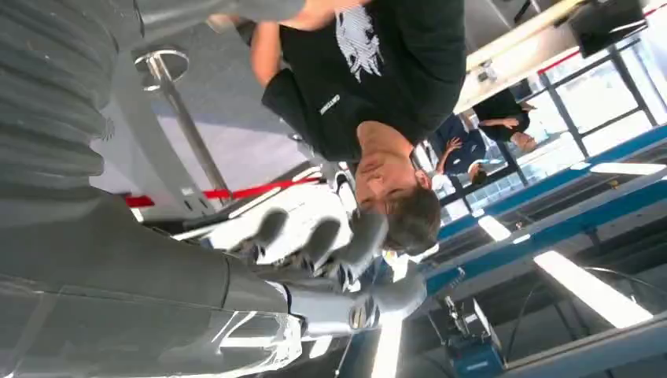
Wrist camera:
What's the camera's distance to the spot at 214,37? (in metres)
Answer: About 2.080 metres.
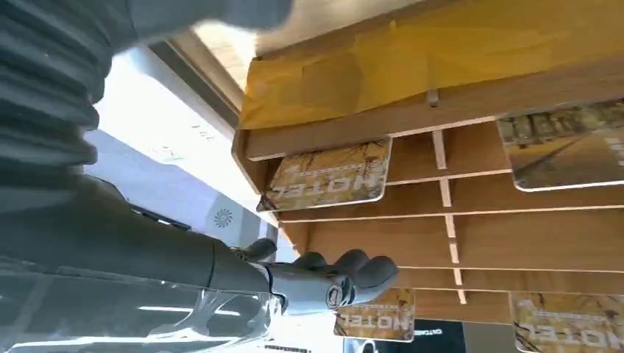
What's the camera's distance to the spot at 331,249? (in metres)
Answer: About 0.227 metres.
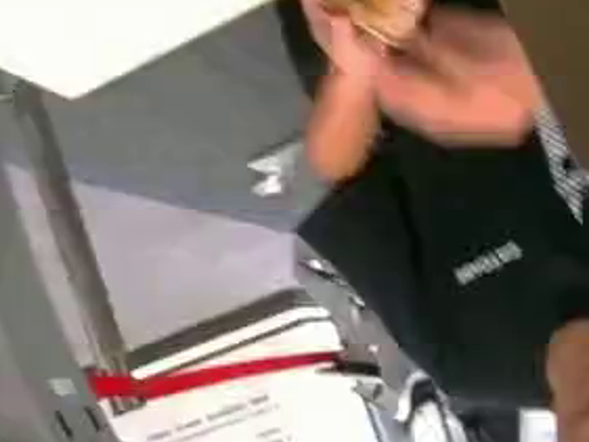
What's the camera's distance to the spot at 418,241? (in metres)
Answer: About 1.004 metres.
